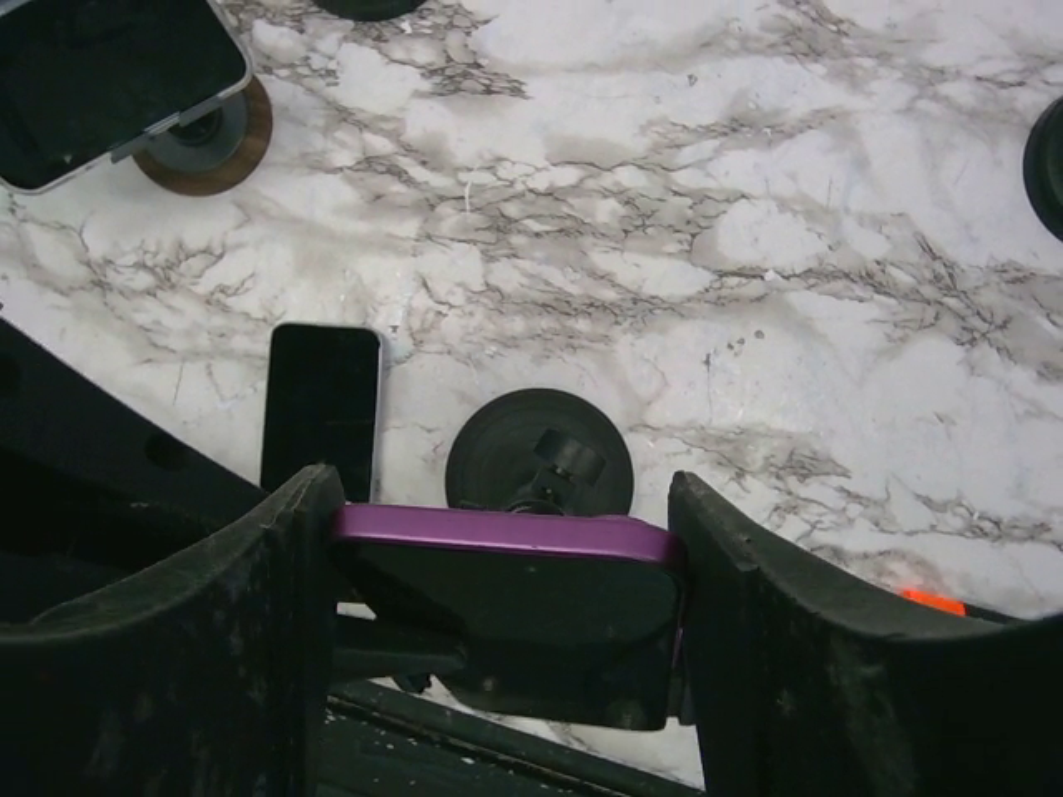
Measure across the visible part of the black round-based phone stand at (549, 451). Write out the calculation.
Physical size ≈ 10.5 cm
Edge pixels: (452, 447), (628, 455)
Size in the image = √((628 - 452)² + (455 - 447)²) = 176 px
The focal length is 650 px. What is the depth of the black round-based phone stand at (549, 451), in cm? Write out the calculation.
Distance from the camera = focal length · physical size / size in the image = 650 · 10.5 / 176 = 38.8 cm
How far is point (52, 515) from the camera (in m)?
0.130
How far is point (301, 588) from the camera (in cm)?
8.3
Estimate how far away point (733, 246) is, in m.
0.402
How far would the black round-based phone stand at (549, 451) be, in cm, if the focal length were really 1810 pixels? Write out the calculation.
Distance from the camera = focal length · physical size / size in the image = 1810 · 10.5 / 176 = 108.0 cm
